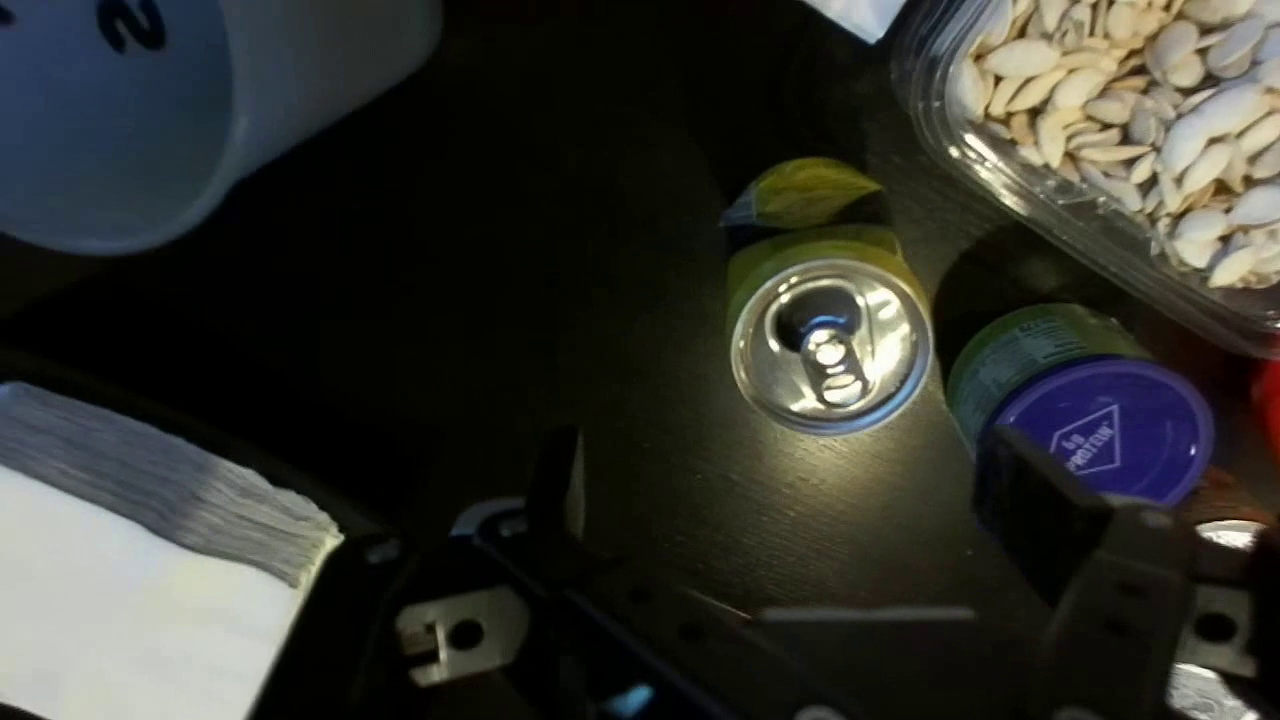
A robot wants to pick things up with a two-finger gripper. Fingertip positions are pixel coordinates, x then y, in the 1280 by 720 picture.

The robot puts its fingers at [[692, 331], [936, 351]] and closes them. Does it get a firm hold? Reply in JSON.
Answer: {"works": true}

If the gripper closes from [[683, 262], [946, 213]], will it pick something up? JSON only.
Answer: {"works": false, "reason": "slips"}

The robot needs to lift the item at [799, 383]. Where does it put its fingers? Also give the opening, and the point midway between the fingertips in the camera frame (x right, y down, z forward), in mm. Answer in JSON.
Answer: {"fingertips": [[699, 347], [951, 288]], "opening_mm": 80, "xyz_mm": [56, -14, 235]}

